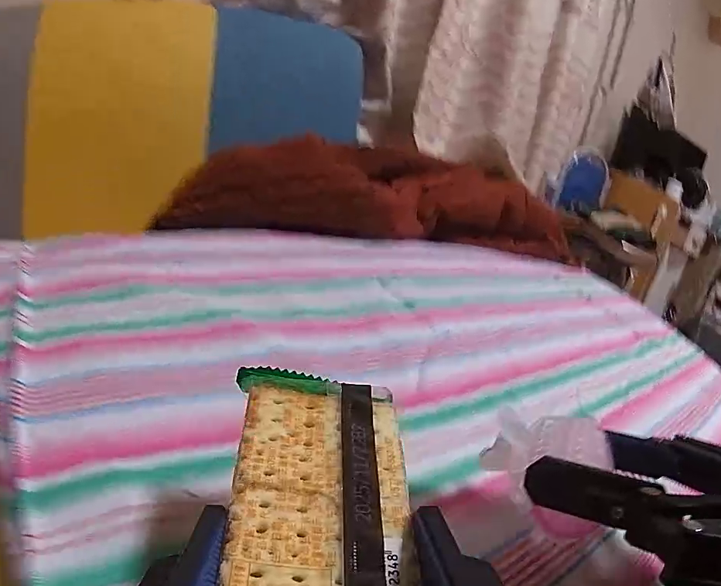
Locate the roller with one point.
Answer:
[551,449]

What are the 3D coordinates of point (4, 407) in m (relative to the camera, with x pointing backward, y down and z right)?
(-0.186, 0.050, -0.180)

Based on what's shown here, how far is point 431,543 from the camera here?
94mm

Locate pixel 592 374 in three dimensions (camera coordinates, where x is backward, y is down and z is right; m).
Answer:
(-0.413, 0.068, 0.223)

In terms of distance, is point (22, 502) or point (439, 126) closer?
point (22, 502)

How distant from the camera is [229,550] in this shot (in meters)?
0.093

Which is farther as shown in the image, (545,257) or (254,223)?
(545,257)

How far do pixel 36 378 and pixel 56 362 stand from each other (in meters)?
0.019

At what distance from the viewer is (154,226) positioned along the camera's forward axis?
0.545 m

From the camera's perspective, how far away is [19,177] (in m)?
0.736

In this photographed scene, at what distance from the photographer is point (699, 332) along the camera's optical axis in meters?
2.184

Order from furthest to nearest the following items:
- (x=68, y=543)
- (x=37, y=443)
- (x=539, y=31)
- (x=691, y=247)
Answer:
1. (x=691, y=247)
2. (x=539, y=31)
3. (x=37, y=443)
4. (x=68, y=543)

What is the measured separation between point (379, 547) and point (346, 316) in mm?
285

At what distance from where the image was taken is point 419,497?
0.708 ft

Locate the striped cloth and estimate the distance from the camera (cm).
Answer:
(176,329), 29.7 cm

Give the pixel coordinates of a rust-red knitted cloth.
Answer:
(377,182)

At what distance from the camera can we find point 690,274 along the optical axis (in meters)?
2.263

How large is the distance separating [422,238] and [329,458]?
54.6 centimetres

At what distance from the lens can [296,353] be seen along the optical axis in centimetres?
31.1

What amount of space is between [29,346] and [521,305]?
0.482 meters
